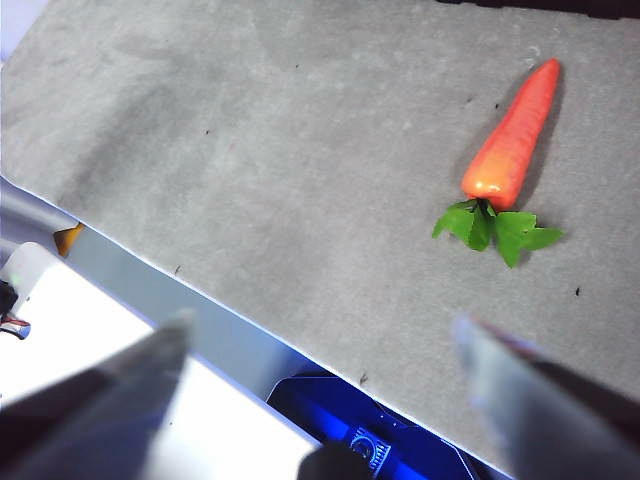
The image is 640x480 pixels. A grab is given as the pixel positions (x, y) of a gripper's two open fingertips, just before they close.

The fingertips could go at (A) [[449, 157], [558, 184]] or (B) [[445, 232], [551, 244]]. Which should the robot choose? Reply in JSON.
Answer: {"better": "A", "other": "slips"}

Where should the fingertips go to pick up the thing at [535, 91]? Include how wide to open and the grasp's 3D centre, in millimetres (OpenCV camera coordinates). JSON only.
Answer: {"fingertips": [[475, 140], [548, 166]], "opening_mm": 59, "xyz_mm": [141, -66, 351]}

